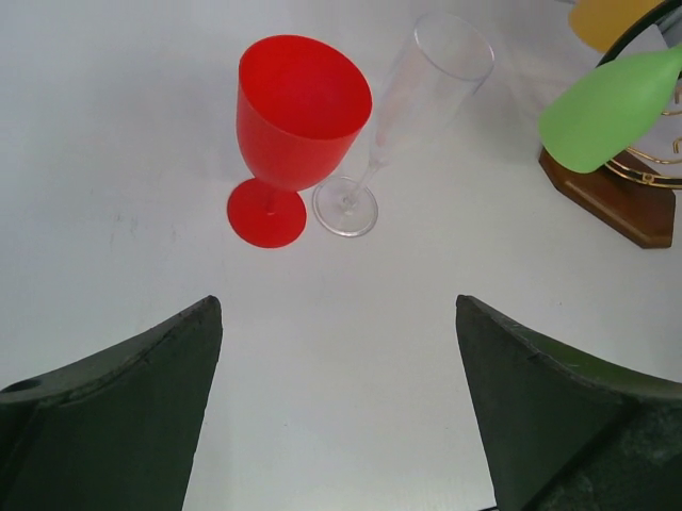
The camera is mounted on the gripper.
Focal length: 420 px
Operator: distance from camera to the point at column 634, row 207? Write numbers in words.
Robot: fifty-five centimetres
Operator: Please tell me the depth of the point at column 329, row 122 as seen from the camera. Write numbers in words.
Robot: twenty-nine centimetres
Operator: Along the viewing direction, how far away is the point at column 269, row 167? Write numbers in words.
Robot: twenty-seven centimetres
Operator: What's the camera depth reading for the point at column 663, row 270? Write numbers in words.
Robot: fifty-four centimetres
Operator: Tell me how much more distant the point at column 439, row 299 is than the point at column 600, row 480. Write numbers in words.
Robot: thirty-five centimetres
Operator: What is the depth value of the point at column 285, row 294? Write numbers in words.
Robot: thirty-eight centimetres
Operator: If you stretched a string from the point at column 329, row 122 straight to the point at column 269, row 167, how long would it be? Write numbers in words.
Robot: six centimetres
